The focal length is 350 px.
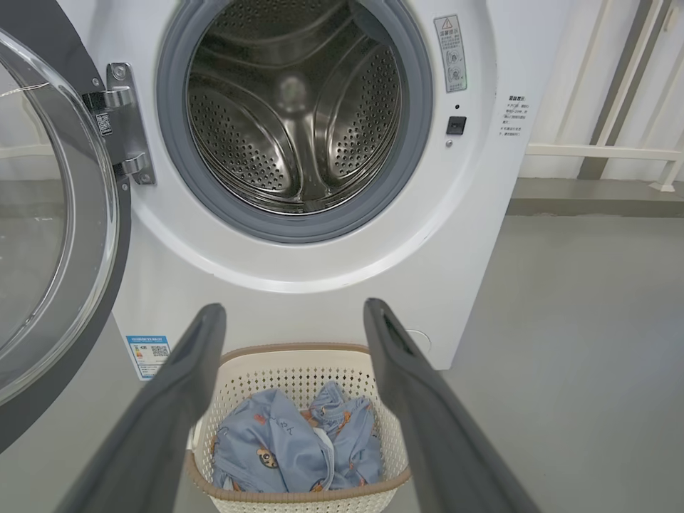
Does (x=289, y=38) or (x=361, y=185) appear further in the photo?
(x=289, y=38)

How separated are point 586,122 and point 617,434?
49.91 inches

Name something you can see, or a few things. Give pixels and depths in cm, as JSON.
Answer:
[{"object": "light blue clothes", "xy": [291, 449], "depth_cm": 46.3}, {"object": "white railing", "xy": [640, 150], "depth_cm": 145.3}, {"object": "cream basket", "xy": [294, 367], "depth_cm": 56.3}, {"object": "washing machine", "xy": [348, 284], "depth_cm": 53.4}]

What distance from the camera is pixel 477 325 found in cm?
81.8

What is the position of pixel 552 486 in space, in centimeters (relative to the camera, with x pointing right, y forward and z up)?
(30.1, 52.8, -33.0)

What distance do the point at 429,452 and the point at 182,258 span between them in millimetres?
461

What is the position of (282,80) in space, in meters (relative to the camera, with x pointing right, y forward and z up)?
(-0.117, 0.678, 0.348)

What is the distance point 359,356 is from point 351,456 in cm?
13.7

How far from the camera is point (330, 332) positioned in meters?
0.582

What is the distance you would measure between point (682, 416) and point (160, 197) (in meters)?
0.927

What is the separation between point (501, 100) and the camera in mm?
418

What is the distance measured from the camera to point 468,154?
0.463 m

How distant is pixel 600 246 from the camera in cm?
118.8

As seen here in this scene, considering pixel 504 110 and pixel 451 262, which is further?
pixel 451 262

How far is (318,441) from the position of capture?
1.557ft

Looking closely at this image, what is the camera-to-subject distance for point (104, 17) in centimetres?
31.2

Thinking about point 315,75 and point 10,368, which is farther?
point 315,75

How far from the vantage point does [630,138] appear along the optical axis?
1492 mm
